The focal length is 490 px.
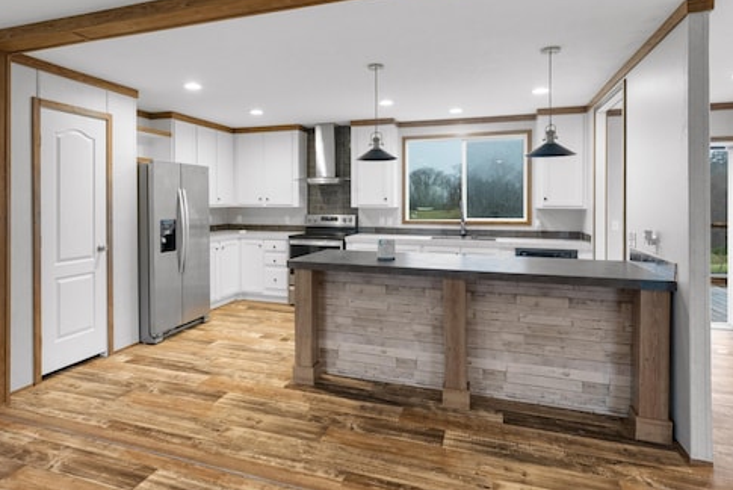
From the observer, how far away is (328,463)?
8.41 ft

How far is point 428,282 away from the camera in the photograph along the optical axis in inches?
138

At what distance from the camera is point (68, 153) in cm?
369

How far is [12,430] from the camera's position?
281 cm

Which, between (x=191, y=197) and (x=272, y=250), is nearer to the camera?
(x=191, y=197)

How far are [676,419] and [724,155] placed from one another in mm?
7339

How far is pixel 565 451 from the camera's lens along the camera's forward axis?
2803 mm

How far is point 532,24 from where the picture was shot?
3.05 m

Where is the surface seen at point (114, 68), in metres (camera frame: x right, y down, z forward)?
(-2.02, -1.41, 3.70)

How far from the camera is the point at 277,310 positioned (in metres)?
6.10

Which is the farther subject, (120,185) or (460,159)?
(460,159)

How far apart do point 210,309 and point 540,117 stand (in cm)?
455

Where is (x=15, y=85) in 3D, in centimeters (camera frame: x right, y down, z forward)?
(-246, -112, 319)

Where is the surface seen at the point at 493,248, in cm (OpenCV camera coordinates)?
(143, 4, 571)

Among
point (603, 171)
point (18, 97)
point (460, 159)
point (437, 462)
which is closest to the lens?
point (437, 462)

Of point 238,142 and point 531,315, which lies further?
point 238,142

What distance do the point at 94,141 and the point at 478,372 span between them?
141 inches

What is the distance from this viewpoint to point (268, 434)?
9.37 feet

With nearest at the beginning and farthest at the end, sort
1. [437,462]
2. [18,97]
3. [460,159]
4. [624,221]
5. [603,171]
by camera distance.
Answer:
[437,462] < [18,97] < [624,221] < [603,171] < [460,159]

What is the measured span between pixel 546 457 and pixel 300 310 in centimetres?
186

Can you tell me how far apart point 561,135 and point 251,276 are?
4.25 metres

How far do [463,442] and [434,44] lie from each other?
2547 millimetres

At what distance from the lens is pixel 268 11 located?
2507 mm
